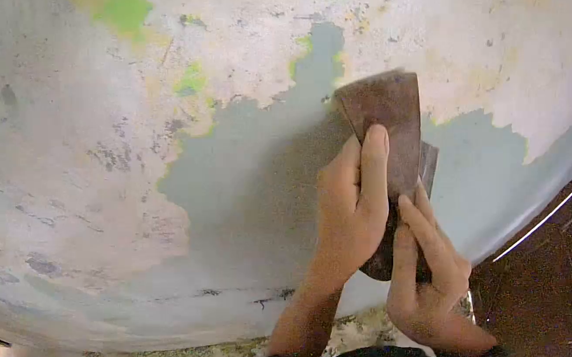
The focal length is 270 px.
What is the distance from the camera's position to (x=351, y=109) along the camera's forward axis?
21.6 cm

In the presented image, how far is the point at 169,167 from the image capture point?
0.25 m

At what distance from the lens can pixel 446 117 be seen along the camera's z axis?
0.26 meters

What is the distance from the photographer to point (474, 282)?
1.27 m

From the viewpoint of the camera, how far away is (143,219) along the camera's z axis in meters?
0.30

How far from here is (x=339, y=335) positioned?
4.141 ft

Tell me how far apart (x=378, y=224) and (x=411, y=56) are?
0.486 feet

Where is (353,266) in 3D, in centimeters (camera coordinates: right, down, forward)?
(5.9, 7.7, 22.3)

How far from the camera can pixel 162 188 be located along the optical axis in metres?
0.27

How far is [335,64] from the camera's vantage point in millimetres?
196

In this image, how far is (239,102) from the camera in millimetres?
209

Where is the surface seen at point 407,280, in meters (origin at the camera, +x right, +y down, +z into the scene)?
(0.103, 0.086, 0.202)

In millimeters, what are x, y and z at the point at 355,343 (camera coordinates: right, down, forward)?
(363, 895, 1227)
